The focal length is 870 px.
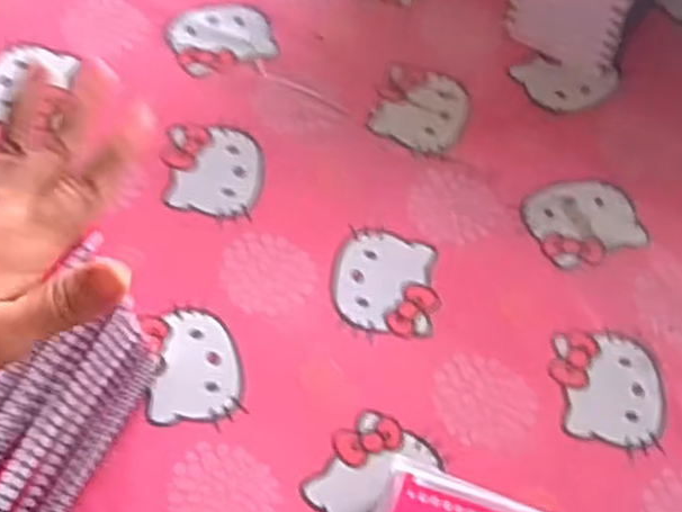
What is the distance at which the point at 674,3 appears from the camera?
2.470 feet

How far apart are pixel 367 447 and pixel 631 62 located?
15.63 inches

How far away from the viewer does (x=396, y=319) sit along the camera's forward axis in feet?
1.940

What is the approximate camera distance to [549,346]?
584mm

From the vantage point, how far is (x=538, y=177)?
66.3 cm

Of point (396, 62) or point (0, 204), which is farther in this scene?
point (396, 62)

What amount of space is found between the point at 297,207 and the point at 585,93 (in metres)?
0.250

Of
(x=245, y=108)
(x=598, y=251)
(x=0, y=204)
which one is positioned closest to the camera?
(x=0, y=204)

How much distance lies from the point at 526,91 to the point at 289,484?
1.213 feet

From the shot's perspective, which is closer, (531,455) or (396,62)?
(531,455)

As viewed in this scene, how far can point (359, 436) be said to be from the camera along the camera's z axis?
54.5cm

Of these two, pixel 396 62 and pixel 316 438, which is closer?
pixel 316 438

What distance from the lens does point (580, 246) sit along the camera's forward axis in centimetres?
62.5

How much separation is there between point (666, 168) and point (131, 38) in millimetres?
436

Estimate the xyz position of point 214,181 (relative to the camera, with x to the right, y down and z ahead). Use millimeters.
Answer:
(-93, -53, 648)

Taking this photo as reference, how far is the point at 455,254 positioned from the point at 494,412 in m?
0.121

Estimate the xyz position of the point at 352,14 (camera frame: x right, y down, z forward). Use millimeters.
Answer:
(10, -199, 744)

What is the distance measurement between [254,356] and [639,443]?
0.255m

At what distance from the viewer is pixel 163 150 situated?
26.03 inches

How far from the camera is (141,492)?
0.521 meters

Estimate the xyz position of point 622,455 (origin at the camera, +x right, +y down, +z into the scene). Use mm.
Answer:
(178, 126, 541)

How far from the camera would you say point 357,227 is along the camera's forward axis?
63.0 centimetres

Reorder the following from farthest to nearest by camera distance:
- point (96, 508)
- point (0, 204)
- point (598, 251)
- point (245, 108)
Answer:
point (245, 108), point (598, 251), point (96, 508), point (0, 204)
